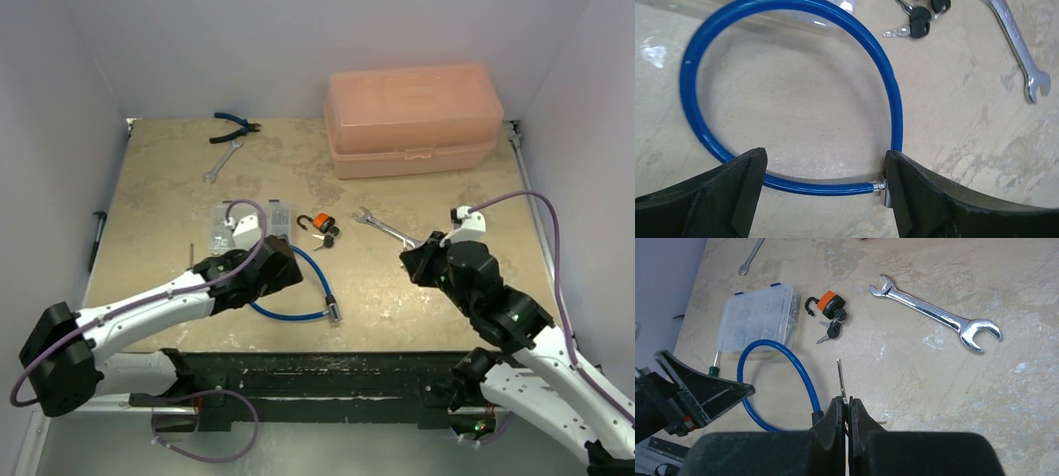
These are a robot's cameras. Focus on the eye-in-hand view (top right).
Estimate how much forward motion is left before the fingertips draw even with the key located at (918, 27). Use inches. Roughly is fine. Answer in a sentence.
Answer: The forward distance from the fingertips along the gripper's axis to the key located at (918, 27) is 6in.
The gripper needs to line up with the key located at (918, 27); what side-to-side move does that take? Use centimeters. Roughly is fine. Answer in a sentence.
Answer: Seen from the wrist camera, the key located at (918, 27) is offset from the fingertips by 10cm to the right.
